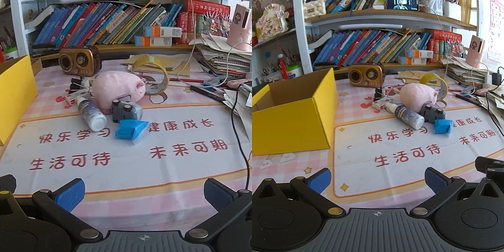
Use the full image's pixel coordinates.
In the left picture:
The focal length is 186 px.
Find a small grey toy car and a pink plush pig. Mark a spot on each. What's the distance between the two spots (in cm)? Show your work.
Small grey toy car: pixel (126, 111), depth ≈ 31.8 cm
Pink plush pig: pixel (117, 87), depth ≈ 35.0 cm
Gap in the image plane ≈ 5.5 cm
Depth gap = 35.0 - 31.8 = 3.2 cm
Distance = √(gap in the image plane² + depth gap²) = √(5.5² + 3.2²) = 6.4 cm
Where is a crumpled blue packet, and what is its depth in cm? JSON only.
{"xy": [132, 130], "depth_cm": 30.2}
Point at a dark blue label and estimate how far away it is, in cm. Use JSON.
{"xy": [89, 112], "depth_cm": 32.2}
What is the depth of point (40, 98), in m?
0.434
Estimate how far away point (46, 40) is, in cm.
63.9
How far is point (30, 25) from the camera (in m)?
0.544
